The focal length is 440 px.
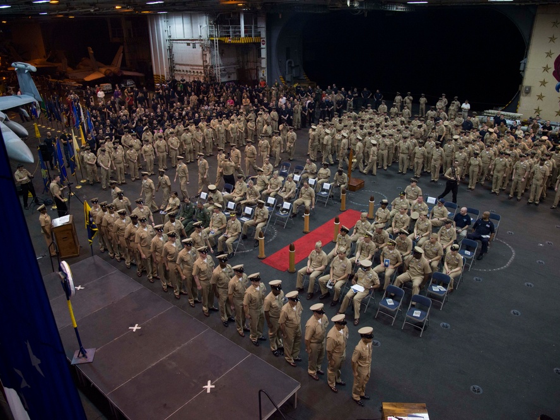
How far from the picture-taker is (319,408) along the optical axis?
7.09m

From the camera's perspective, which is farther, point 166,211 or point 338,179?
point 338,179

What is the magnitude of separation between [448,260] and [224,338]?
5.32m

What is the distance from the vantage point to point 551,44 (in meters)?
21.0

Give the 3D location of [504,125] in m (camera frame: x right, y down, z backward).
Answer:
(9.91, -3.75, -19.25)

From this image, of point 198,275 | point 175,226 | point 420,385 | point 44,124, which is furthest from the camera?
point 44,124

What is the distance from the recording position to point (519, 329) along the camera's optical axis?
882 cm

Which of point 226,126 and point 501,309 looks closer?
point 501,309

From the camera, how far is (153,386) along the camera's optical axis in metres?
6.94

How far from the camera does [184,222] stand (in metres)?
12.2

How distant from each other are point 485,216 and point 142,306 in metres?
8.67

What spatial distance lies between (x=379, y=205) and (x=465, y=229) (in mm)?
3537

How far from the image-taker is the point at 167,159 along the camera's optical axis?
20.0 metres

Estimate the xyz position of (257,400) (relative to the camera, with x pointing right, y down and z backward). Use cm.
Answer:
(-34, 288, -664)

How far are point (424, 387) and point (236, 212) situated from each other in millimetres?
7230

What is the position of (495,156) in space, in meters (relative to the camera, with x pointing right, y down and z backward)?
(7.96, -1.97, -16.09)

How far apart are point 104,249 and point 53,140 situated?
8187 millimetres

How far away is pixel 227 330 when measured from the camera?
354 inches

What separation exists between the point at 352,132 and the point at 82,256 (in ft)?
38.7

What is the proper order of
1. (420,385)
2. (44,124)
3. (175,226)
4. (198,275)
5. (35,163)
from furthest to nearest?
(44,124), (35,163), (175,226), (198,275), (420,385)

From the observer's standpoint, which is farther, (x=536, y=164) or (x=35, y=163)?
(x=35, y=163)

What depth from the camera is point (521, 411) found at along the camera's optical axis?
6.94m

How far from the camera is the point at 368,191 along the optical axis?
15944mm
